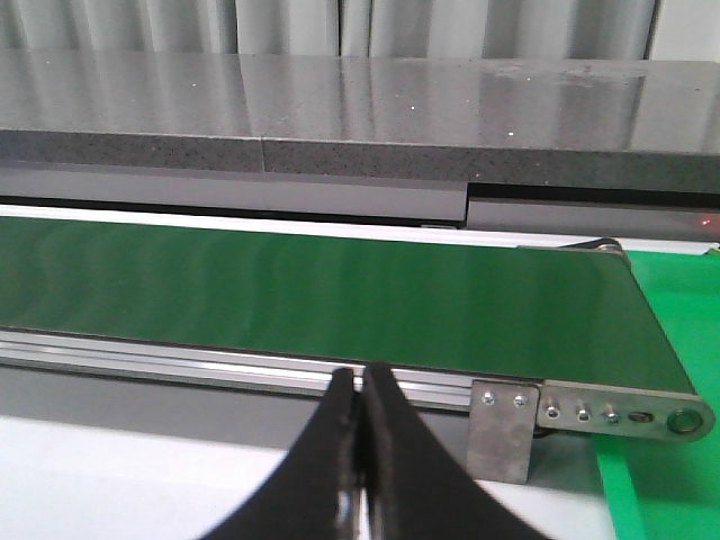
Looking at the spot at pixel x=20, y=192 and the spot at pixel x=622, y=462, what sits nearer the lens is the spot at pixel x=622, y=462.
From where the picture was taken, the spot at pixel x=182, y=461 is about 33 centimetres away.
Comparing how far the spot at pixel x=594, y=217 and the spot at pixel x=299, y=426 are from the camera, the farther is the spot at pixel x=594, y=217.
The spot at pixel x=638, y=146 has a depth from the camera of 55 centimetres.
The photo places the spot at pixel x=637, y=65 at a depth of 98 centimetres.
